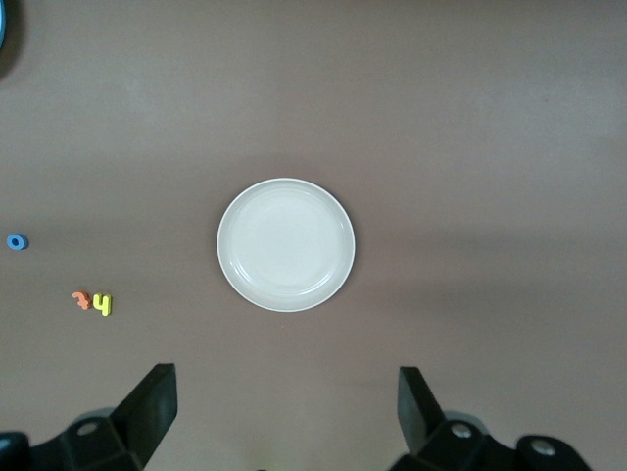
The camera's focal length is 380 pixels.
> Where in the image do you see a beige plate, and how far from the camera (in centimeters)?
(285,244), 57cm
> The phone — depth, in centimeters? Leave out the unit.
No phone in view.
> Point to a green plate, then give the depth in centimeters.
Not in this picture.
